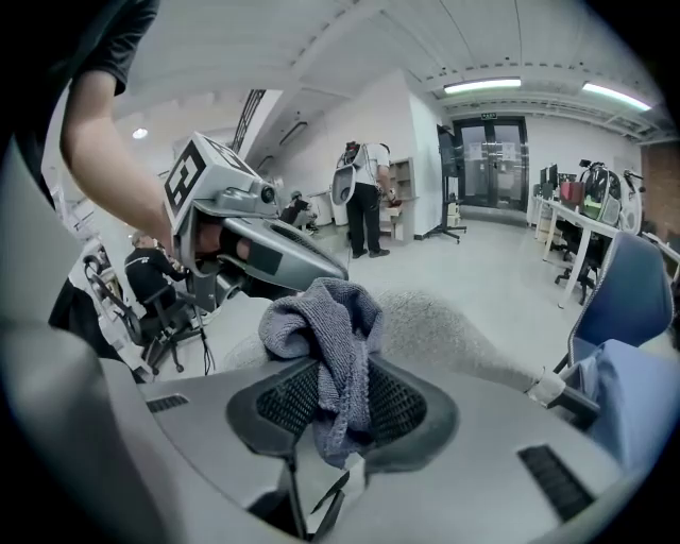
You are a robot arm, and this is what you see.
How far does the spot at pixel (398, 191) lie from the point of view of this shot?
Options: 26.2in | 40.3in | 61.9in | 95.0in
95.0in
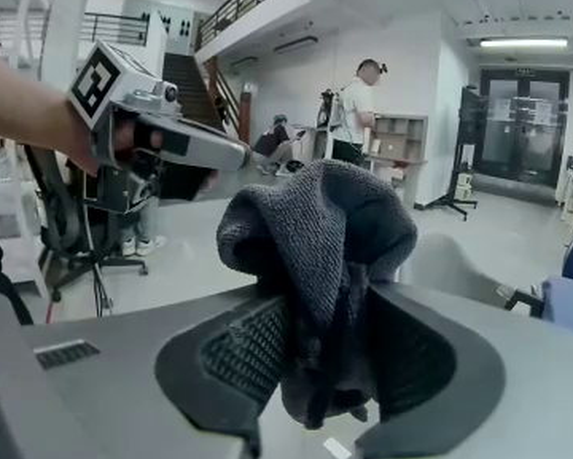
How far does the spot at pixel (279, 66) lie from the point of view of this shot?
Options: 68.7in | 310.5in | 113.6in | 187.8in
187.8in
